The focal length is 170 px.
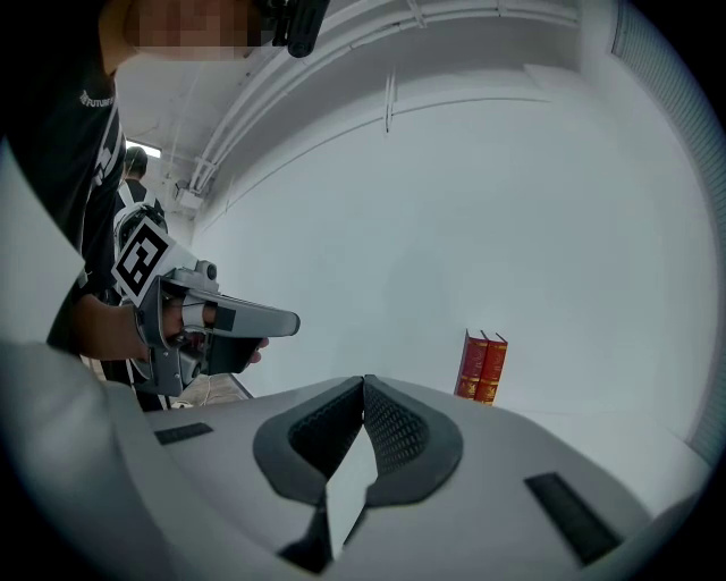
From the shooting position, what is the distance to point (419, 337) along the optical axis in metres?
0.61

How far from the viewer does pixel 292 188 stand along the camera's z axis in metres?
1.08

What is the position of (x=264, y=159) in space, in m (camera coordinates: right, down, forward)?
(-1.055, -1.398, 1.419)

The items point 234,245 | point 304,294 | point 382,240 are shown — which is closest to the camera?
point 382,240

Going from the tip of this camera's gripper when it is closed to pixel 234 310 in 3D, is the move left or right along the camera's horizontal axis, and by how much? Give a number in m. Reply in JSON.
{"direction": "left", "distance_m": 0.089}

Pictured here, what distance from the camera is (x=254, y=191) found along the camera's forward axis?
4.695 feet

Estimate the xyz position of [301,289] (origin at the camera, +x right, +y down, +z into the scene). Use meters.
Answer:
(-0.357, -0.001, 0.944)

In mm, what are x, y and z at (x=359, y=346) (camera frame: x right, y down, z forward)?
(-21, 251, 740)

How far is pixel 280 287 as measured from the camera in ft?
3.44

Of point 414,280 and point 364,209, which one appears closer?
point 414,280

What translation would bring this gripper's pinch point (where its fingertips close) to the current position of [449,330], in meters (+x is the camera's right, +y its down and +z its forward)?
(0.311, 0.091, 0.454)

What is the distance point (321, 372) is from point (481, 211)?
3.358 ft

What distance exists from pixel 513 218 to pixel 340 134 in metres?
1.10

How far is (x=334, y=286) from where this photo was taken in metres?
0.83

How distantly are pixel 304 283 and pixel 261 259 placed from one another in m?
0.58

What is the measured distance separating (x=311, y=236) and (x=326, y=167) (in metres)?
0.46

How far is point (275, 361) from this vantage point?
1.06 metres

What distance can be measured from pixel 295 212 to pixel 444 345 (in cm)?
111.8

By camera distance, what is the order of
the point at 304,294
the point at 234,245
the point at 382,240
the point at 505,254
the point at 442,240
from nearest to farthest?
1. the point at 505,254
2. the point at 442,240
3. the point at 382,240
4. the point at 304,294
5. the point at 234,245

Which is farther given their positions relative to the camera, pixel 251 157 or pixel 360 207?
pixel 251 157

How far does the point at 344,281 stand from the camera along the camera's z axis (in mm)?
795

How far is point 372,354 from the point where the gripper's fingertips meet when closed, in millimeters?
641

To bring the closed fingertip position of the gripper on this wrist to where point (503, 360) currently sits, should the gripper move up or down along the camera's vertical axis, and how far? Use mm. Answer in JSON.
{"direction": "down", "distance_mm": 122}

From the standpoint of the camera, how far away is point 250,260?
1.32m

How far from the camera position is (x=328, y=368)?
82.2cm

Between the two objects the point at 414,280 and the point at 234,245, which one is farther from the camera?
the point at 234,245

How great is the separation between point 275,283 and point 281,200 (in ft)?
2.06
